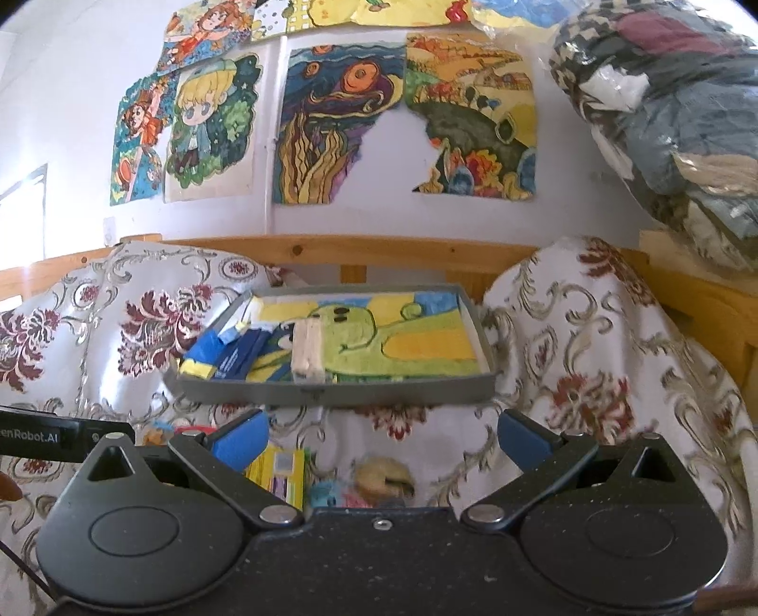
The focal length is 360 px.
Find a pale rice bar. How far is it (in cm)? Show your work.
Location: (308, 353)
Endpoints: (292, 352), (322, 349)
Apparent span = √((322 − 292)² + (352 − 349)²) = 30 px
True span ≈ 3.5 cm
Distance from the camera = focal length × true span / apparent span = 360 × 3.5 / 30 = 42.0 cm
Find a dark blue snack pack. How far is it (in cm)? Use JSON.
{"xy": [239, 356], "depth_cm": 41.8}
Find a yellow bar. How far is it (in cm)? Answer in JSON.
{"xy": [280, 472], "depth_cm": 27.0}
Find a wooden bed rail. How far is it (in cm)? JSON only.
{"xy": [379, 251], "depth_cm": 61.4}
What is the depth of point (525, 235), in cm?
63.3
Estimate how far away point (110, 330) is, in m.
0.377
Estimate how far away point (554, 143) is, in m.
0.570
